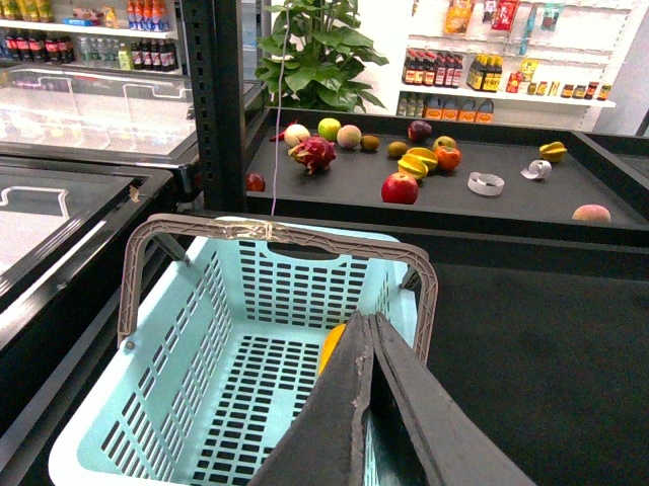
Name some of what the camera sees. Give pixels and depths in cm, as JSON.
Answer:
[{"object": "basket", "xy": [194, 335], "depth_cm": 51.3}]

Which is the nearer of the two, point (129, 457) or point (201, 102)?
point (129, 457)

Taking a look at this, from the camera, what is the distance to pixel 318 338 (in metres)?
0.664

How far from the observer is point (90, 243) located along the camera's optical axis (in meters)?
0.596

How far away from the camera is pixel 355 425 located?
0.064 m

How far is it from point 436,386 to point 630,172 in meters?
1.483

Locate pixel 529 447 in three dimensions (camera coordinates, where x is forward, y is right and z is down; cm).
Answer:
(53.7, 27.5, 26.5)

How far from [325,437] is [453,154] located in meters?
1.327

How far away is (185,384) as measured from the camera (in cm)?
49.1

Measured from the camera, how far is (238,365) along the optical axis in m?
0.613

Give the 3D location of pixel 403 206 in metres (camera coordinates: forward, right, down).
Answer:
(0.958, 0.187, -0.102)

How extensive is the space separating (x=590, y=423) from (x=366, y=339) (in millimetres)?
654

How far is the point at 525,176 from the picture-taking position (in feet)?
4.307

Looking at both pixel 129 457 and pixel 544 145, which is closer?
pixel 129 457

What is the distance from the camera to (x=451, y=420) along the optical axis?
0.065m

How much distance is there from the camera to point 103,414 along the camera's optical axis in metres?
0.343

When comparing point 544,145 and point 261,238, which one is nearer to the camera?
point 261,238

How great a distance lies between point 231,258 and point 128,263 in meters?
0.233
